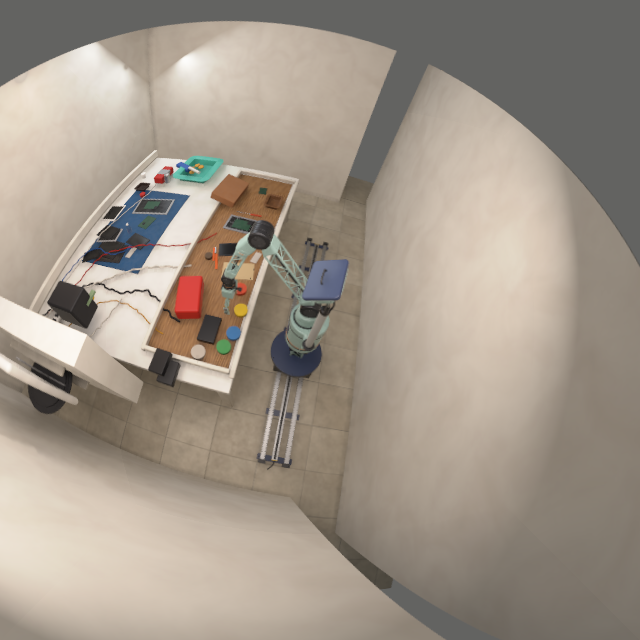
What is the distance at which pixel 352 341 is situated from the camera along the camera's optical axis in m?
3.047

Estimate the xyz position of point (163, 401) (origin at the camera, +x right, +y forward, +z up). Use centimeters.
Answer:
(-151.4, 225.8, -78.8)

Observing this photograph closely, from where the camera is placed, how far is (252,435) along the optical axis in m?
2.335

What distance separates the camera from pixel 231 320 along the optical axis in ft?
6.745

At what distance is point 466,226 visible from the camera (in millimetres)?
1356

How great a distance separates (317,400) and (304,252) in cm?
190.8

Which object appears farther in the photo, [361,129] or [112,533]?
[361,129]

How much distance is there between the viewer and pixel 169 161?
286.5 cm

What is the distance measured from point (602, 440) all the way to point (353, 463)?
2.079 metres

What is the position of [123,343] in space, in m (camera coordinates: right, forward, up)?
(-1.533, 1.740, -0.183)

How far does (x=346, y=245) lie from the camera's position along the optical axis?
147.62 inches

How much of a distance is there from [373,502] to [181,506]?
1273 millimetres

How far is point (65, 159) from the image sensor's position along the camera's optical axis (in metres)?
1.694

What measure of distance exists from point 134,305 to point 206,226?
1.053m

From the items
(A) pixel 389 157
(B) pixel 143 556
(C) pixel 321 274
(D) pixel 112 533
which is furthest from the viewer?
(A) pixel 389 157

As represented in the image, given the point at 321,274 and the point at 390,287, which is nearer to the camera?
the point at 321,274

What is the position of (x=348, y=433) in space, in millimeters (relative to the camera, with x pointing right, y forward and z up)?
(284, 2546, -1130)

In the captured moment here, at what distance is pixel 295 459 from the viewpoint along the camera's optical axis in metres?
2.317

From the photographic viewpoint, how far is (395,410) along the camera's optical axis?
1.744 m

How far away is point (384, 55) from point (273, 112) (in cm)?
166.5

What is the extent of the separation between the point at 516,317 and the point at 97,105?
4.362 metres

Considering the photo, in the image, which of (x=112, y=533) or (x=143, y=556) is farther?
(x=112, y=533)

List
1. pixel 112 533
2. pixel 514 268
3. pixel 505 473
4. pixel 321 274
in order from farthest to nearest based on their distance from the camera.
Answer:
1. pixel 321 274
2. pixel 514 268
3. pixel 505 473
4. pixel 112 533
